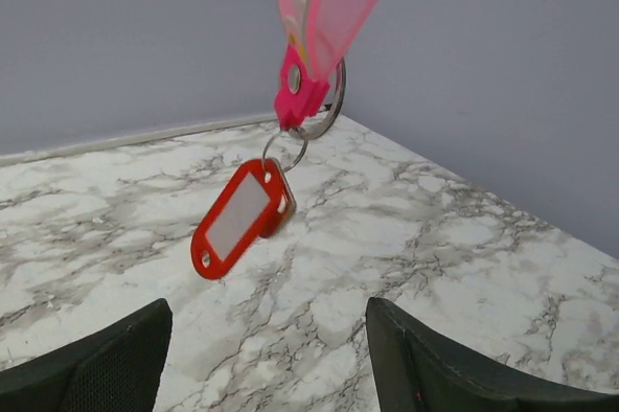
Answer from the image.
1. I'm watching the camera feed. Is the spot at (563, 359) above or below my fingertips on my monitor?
Below.
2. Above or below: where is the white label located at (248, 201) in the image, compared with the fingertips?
Above.
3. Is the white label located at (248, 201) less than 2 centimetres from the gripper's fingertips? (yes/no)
No.
